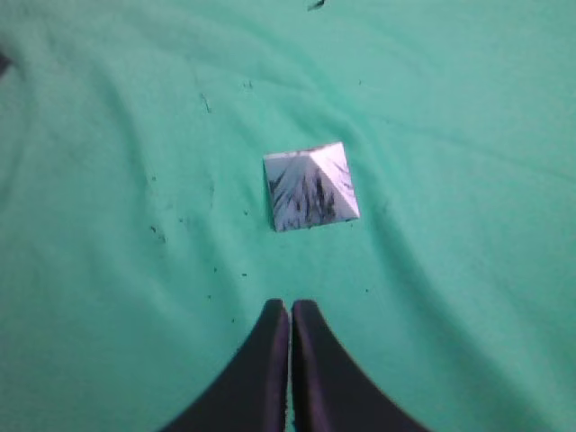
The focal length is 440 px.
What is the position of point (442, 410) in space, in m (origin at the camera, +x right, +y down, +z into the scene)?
(0.093, 0.130, 0.273)

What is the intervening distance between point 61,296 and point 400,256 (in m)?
0.233

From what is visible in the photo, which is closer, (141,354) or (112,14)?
(141,354)

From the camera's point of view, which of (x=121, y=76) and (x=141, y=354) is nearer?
(x=141, y=354)

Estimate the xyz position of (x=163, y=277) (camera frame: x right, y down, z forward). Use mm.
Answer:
(-88, 54, 306)

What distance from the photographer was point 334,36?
365 millimetres

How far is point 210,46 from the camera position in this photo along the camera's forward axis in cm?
36.8

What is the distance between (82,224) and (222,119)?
0.128 metres

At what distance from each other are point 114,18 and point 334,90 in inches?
7.85

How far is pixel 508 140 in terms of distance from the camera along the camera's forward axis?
0.325 m

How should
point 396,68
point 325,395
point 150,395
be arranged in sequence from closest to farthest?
1. point 325,395
2. point 150,395
3. point 396,68

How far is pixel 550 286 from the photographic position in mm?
291

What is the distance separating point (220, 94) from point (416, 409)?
26.3cm

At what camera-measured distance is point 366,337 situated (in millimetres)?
289

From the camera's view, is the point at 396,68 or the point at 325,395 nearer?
the point at 325,395

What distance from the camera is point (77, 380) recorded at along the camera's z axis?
0.946ft

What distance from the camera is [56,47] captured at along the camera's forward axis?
1.207 feet

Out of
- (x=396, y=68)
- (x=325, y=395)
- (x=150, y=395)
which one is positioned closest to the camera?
(x=325, y=395)

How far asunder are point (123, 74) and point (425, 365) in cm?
31.2

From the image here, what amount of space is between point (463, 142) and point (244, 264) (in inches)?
7.20

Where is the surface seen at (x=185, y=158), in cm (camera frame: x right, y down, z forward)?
(-7.9, -3.1, 33.4)

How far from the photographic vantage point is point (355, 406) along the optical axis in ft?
0.229

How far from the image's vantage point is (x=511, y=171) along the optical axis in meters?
0.317
